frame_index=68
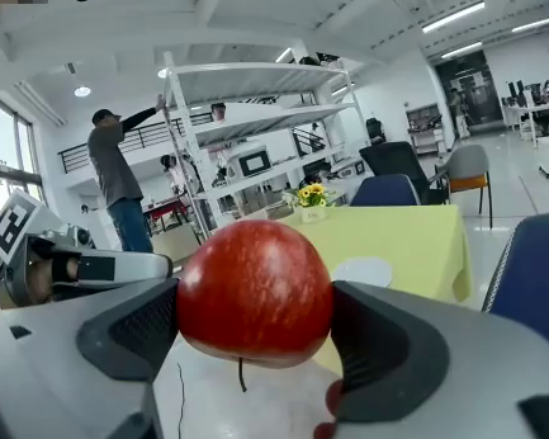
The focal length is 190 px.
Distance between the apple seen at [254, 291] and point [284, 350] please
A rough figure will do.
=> Roughly 3cm.
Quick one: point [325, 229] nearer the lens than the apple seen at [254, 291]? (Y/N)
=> N
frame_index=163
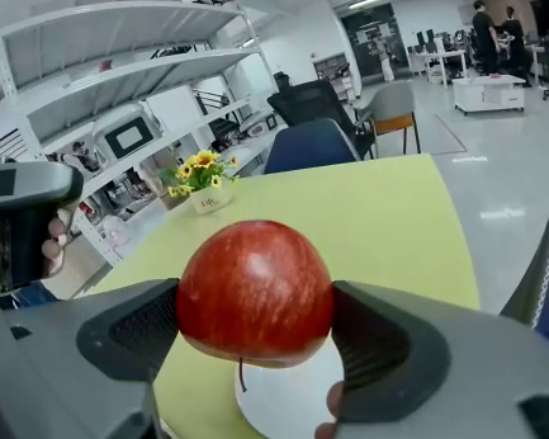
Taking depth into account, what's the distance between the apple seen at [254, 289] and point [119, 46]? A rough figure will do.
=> It comes to 186cm.
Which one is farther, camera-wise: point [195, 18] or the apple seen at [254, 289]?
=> Point [195, 18], by depth.
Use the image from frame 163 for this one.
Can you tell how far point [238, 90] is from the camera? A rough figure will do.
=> I'd say 188cm.
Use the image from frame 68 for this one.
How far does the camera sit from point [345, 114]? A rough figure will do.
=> That's 533cm.
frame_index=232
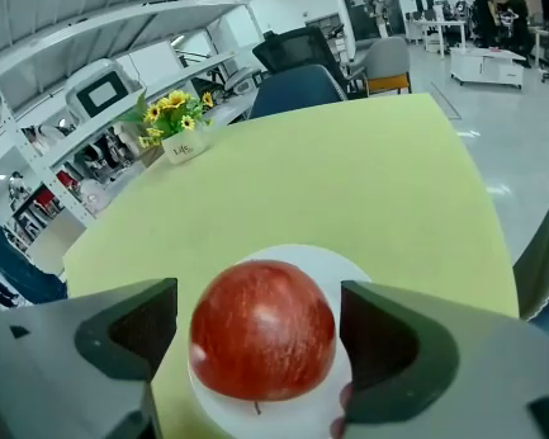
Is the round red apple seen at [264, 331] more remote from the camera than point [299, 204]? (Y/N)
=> N
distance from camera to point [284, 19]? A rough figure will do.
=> It's about 330cm away.
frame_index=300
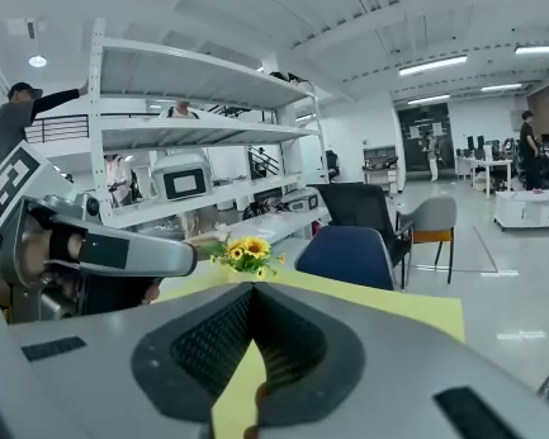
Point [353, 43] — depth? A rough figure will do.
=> Roughly 217cm.
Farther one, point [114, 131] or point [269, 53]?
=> I think point [269, 53].
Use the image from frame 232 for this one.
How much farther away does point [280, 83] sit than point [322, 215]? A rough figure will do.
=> Point [280, 83] sits 45cm further back.
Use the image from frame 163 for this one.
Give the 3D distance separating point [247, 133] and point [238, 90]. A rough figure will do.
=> 62cm or so.
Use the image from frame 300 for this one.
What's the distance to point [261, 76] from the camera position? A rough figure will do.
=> Estimated at 121cm.
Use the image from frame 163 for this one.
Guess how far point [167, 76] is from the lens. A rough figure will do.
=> Estimated at 100cm.
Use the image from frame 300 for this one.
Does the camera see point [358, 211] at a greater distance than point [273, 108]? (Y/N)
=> N
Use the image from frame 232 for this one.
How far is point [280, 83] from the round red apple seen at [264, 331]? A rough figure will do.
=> Around 83cm.
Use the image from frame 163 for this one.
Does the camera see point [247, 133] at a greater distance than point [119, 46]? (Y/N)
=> Y
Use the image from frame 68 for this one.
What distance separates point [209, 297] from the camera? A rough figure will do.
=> 7cm.
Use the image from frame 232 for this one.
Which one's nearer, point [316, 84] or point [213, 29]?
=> Point [316, 84] sits closer.
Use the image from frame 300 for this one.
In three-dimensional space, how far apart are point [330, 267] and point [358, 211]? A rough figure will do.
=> roughly 52cm
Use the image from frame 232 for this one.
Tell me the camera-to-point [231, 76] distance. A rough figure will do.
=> Close to 153cm.
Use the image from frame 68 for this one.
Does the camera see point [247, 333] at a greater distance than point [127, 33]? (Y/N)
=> N
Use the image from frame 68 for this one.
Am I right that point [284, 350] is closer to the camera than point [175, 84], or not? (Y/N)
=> Y
